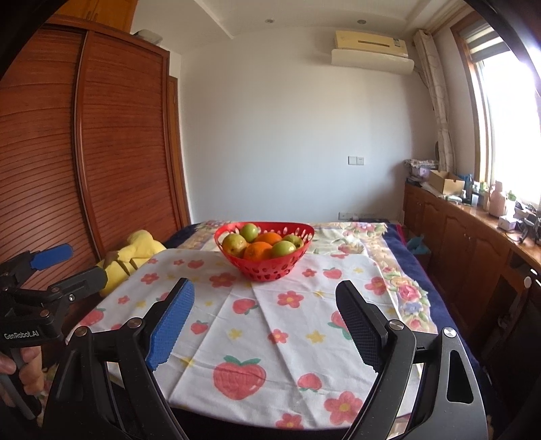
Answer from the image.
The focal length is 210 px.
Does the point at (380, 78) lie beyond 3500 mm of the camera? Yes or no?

no

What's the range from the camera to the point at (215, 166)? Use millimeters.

2263 mm

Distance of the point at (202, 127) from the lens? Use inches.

83.5 in

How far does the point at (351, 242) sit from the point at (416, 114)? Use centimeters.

172.1 cm

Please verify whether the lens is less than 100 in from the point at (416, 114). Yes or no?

yes

